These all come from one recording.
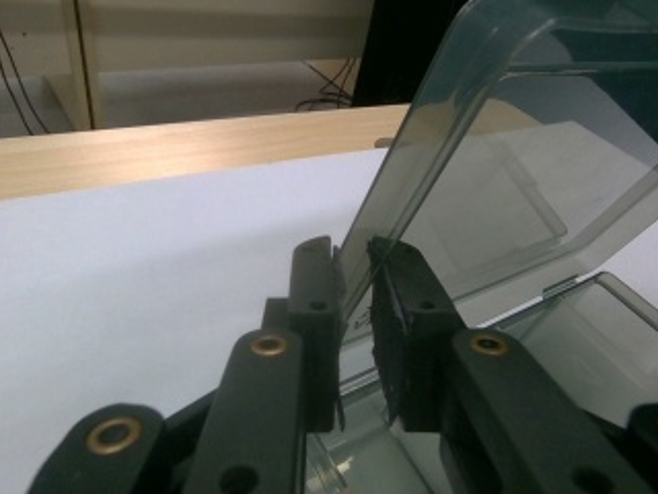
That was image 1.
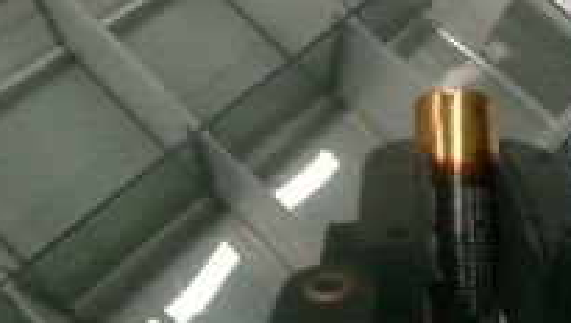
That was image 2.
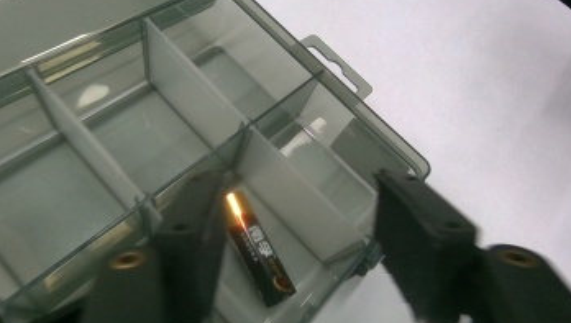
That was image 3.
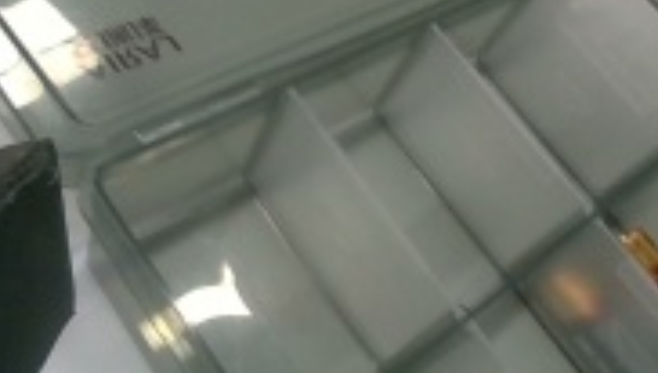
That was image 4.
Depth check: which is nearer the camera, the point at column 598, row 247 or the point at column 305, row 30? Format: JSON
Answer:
{"answer": "point at column 598, row 247"}
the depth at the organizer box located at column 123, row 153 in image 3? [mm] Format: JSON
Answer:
{"answer_mm": 159}
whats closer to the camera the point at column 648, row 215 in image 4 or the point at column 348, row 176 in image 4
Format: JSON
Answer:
{"answer": "point at column 348, row 176 in image 4"}
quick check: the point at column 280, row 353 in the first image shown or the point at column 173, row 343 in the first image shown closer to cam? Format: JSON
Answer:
{"answer": "point at column 280, row 353 in the first image shown"}
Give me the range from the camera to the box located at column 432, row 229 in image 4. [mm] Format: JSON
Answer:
{"answer_mm": 222}
